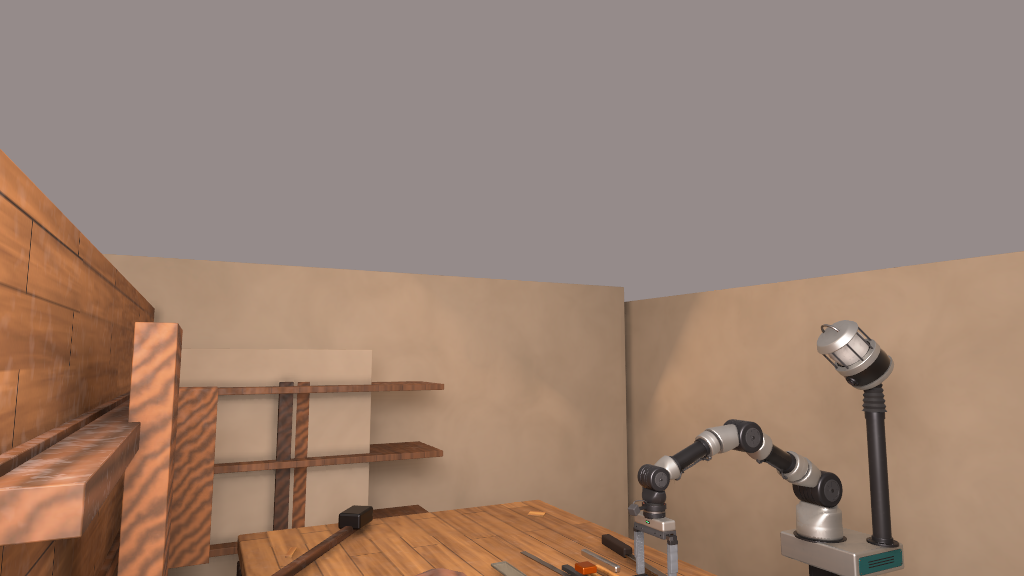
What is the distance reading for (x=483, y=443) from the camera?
3687 mm

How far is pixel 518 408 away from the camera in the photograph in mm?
3814

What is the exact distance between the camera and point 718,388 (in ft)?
11.412

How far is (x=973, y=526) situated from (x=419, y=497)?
2.561 m

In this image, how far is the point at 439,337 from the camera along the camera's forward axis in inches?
142.80

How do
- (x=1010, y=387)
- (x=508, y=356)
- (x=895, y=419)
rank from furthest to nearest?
1. (x=508, y=356)
2. (x=895, y=419)
3. (x=1010, y=387)

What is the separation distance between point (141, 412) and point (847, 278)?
2.802 meters

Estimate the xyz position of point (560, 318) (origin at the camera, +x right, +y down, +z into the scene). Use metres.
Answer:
(0.317, 0.199, 4.016)

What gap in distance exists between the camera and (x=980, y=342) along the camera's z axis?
2.321m

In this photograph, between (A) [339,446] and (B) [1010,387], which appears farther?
(A) [339,446]

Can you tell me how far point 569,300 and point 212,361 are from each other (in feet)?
7.167

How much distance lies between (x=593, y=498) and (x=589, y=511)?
3.33 inches

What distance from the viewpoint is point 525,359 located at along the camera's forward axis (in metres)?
3.870

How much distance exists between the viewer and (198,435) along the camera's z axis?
6.701 ft

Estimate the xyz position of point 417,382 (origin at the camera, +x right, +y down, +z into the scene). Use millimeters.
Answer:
(-502, 502, 3261)

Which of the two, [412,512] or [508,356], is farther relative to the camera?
[508,356]

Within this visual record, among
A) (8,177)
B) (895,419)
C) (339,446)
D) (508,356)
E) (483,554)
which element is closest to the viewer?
(8,177)

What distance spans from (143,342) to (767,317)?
288.9 centimetres

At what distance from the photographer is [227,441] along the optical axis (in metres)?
2.713

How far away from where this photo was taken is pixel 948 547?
7.817ft

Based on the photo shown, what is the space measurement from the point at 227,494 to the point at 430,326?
4.512 ft

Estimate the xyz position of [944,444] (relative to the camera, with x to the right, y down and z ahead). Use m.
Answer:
(1.700, 0.615, 2.414)

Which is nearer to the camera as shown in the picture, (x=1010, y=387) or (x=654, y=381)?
(x=1010, y=387)
